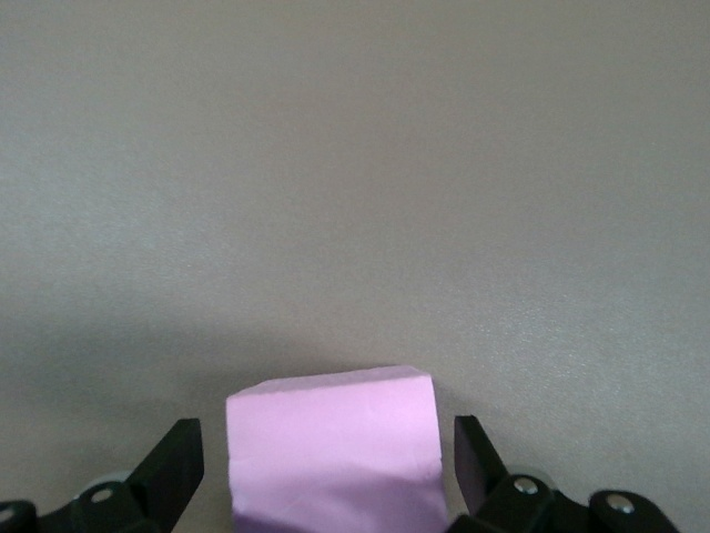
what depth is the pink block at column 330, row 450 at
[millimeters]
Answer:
120 mm or so.
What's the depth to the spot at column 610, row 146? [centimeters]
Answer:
Roughly 20.3 cm from the viewpoint.
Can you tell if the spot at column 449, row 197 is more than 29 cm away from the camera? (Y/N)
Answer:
N
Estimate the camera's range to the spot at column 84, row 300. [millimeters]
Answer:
I'd say 191 mm.
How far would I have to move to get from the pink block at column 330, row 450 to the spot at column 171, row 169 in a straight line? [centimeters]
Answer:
Close to 15.1 cm.
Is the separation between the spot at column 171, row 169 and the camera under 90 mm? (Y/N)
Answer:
N
